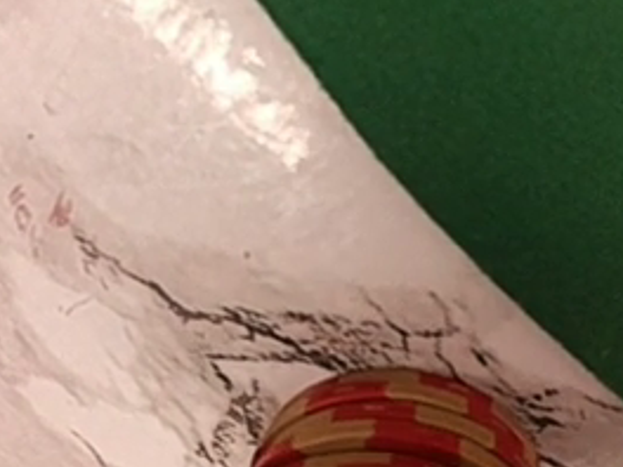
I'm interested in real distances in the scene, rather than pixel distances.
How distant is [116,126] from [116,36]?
1.1cm

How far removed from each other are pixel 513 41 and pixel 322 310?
4.1 centimetres

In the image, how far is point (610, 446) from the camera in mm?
103

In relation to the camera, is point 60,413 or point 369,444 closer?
point 369,444

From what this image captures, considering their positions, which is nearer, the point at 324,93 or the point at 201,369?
the point at 324,93

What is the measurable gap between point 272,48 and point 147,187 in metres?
0.025

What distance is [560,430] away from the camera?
0.103 m

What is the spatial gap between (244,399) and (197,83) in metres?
0.045

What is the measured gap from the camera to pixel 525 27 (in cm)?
7.9

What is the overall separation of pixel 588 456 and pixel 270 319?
0.047 metres

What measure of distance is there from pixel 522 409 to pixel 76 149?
0.217 ft

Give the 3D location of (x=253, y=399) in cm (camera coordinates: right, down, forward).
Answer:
(-0.8, 2.3, 11.1)

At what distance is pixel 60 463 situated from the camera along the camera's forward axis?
0.415 feet

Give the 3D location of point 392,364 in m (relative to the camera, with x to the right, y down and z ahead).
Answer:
(0.010, 0.017, 0.103)

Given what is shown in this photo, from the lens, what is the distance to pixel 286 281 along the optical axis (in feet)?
0.332

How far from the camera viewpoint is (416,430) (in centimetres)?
9.2

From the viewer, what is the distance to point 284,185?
9.5cm

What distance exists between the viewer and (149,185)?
99 mm

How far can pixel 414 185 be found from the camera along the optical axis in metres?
0.090

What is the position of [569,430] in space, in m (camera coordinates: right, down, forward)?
(0.034, 0.027, 0.103)

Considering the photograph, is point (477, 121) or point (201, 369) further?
point (201, 369)
